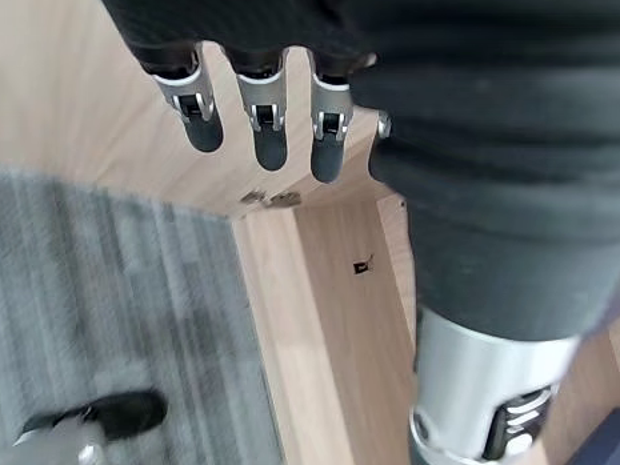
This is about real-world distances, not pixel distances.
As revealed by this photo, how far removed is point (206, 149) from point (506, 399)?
0.162 meters

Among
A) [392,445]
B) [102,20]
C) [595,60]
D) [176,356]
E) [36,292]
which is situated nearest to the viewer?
[595,60]

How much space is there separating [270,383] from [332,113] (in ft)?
2.233

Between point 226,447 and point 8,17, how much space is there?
653mm

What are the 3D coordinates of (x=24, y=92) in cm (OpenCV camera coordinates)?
(-29.8, -14.5, 44.4)

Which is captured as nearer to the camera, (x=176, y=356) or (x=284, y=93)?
(x=284, y=93)

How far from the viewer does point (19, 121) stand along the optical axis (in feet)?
1.641

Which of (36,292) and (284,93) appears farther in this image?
(36,292)

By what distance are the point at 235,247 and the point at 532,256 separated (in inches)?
30.24

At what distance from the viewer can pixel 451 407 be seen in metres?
0.074

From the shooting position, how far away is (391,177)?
6.5cm

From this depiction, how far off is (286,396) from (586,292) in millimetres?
723

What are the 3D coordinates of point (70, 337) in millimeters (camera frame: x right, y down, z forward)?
(-358, 157, 605)

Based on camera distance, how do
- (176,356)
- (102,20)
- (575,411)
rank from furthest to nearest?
(176,356)
(575,411)
(102,20)

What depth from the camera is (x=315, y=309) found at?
2.612 feet

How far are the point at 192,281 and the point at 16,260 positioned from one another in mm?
262

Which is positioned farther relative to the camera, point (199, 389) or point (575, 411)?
point (199, 389)

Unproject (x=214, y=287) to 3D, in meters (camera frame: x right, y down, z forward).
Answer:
(-0.178, 0.101, 0.759)

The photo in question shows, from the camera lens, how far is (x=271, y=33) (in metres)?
0.078

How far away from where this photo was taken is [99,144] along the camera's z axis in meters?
0.545

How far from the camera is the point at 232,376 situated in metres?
0.734

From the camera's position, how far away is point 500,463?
76mm

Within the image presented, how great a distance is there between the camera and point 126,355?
0.642 metres
